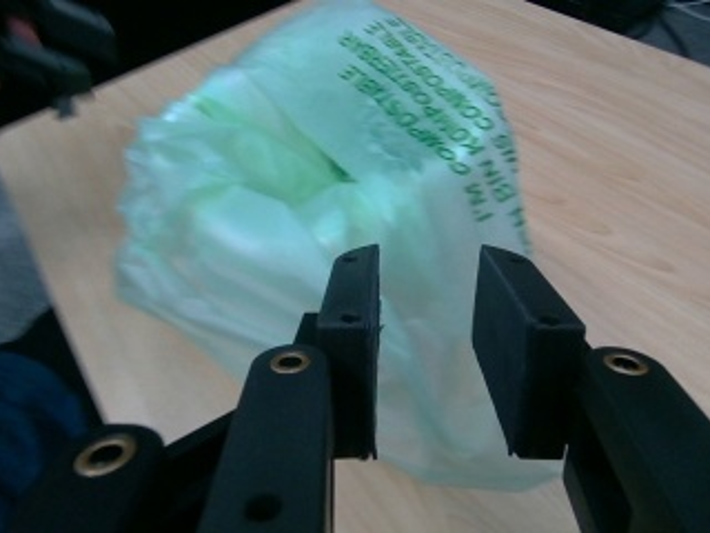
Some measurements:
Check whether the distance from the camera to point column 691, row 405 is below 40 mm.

nope

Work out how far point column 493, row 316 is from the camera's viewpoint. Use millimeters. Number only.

90

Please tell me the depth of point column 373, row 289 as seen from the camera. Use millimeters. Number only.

88

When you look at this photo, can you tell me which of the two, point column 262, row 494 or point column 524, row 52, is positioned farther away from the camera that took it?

point column 524, row 52

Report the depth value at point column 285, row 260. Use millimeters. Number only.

150

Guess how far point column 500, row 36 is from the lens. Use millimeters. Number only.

538

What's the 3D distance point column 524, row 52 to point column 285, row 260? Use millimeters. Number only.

475

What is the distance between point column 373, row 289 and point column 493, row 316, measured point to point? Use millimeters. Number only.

23

